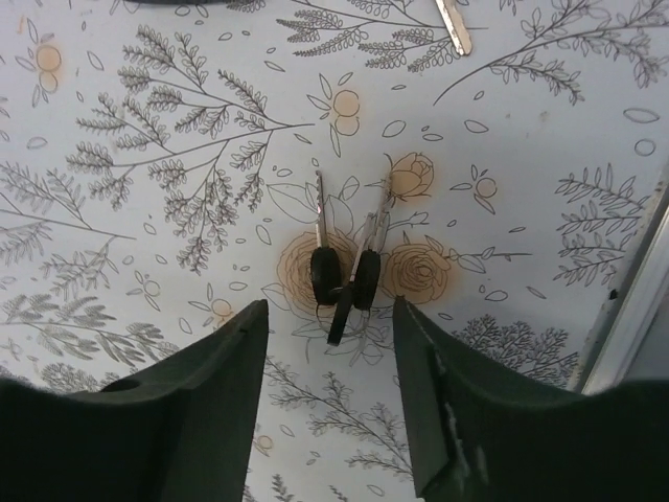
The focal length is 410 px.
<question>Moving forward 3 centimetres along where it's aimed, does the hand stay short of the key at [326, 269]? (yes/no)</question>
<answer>no</answer>
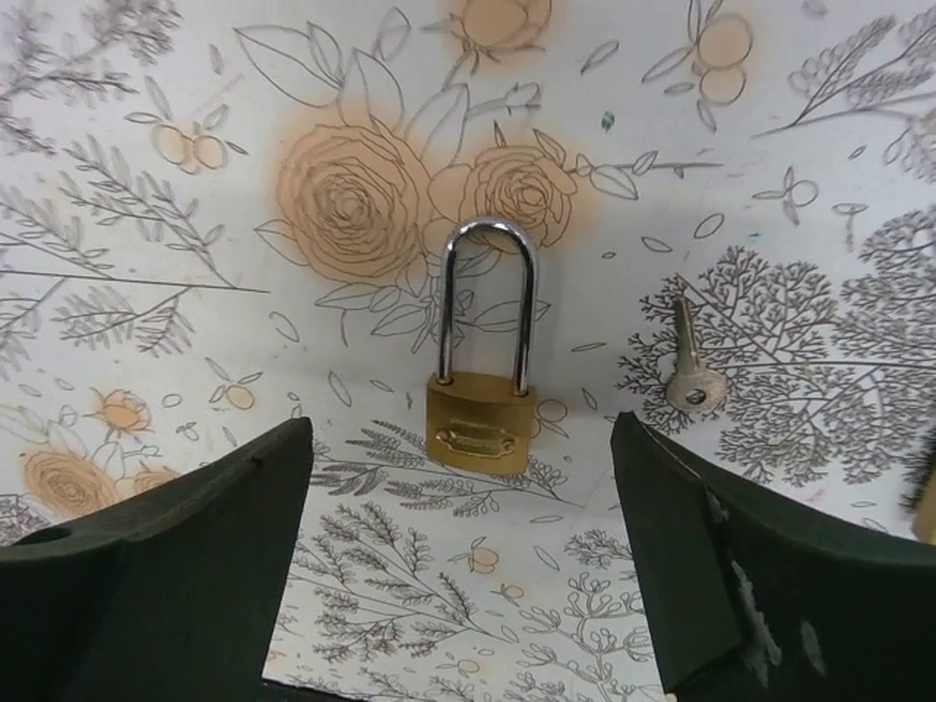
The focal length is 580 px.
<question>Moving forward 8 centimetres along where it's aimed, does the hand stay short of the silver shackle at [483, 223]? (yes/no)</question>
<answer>no</answer>
